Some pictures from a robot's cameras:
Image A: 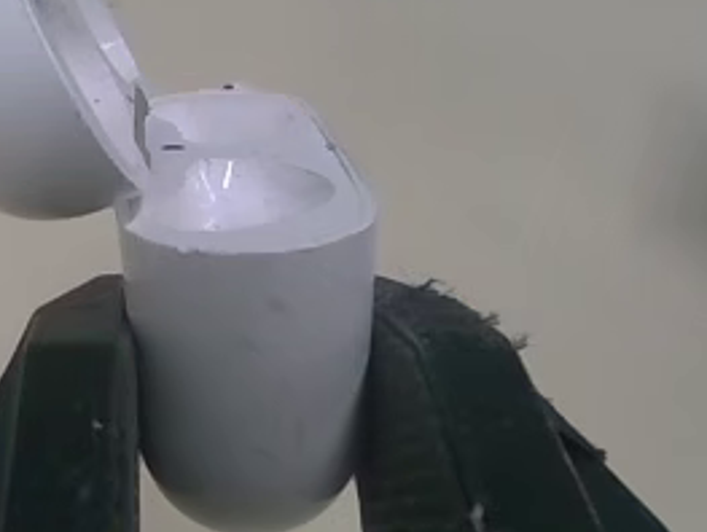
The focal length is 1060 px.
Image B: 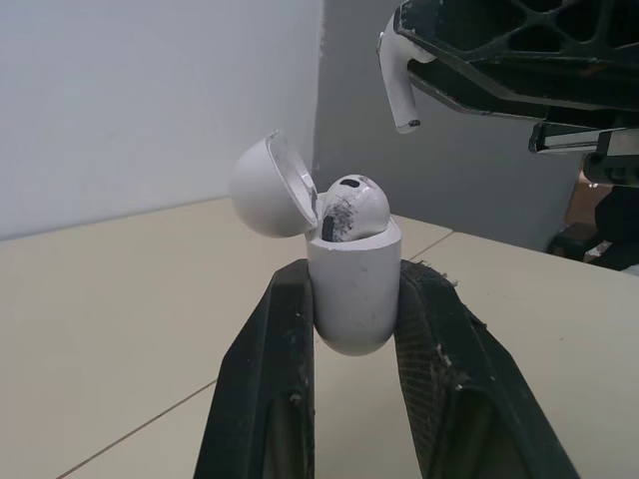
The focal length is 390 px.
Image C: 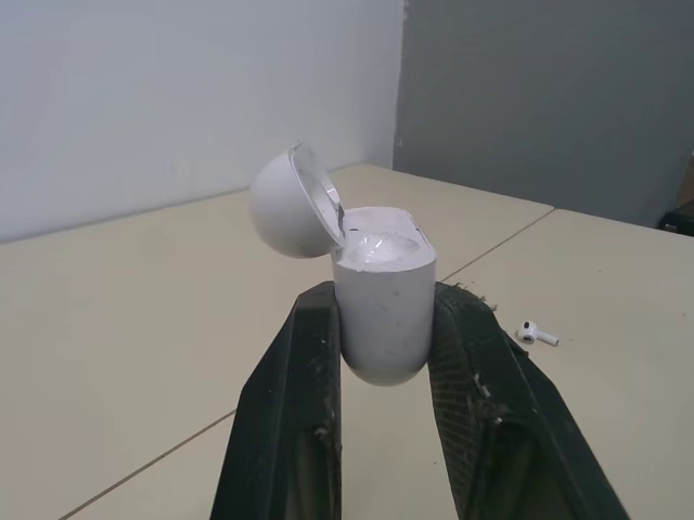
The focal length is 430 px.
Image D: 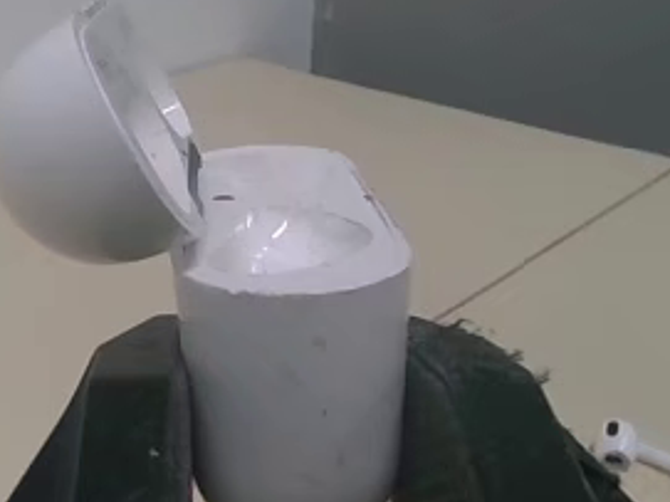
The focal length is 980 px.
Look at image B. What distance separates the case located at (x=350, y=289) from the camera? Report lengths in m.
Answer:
0.077
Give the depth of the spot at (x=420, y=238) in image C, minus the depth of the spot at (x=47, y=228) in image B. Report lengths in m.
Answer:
-0.448
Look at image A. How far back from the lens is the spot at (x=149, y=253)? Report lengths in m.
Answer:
0.075
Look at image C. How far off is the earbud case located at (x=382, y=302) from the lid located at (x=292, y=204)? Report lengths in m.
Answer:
0.024
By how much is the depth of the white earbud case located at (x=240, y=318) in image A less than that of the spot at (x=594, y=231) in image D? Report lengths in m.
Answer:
0.480
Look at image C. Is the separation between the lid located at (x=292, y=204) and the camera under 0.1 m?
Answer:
yes
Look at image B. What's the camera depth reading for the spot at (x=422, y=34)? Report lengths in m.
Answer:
0.070
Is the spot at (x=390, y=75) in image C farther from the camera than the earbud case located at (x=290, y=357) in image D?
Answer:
yes
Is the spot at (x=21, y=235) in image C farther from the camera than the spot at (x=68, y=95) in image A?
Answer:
yes
